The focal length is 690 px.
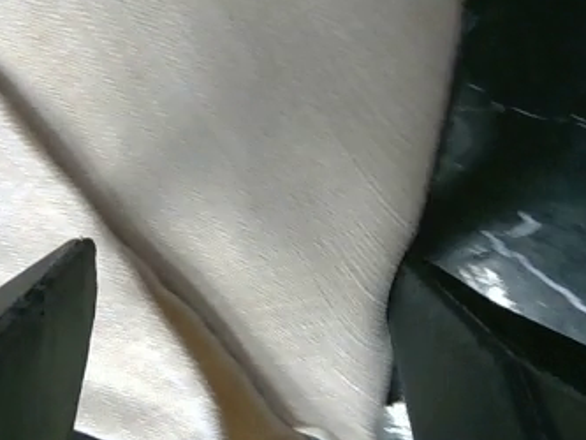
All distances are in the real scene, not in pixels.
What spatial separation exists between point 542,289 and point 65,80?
0.354ft

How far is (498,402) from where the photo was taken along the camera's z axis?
0.284 ft

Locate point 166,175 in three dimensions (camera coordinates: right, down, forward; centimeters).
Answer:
(-2.7, -1.0, 14.5)

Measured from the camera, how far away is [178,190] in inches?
5.73

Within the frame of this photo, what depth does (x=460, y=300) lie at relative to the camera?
0.110m

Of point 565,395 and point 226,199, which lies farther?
point 226,199

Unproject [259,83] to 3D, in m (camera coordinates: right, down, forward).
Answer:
(-0.006, -0.025, 0.124)

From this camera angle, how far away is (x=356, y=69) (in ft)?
0.384

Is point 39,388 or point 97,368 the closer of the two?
point 39,388

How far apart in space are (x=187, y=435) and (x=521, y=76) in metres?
0.118

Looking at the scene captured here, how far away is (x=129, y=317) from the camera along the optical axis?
166mm

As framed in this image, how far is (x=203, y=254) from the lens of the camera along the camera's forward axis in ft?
0.503

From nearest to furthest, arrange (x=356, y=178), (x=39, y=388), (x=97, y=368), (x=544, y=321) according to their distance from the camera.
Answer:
(x=39, y=388), (x=356, y=178), (x=544, y=321), (x=97, y=368)

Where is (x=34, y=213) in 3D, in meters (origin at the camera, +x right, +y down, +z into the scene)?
(-0.063, -0.001, 0.163)

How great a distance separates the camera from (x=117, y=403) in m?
0.182

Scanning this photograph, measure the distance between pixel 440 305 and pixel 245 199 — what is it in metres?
0.048

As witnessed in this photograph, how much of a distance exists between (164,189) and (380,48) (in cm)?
5.8

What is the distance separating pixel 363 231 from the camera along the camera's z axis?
0.449 feet

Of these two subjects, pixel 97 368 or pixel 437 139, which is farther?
pixel 97 368

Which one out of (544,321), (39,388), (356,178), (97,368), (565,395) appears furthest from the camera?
(97,368)

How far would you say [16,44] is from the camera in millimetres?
139

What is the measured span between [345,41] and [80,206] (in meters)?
0.076
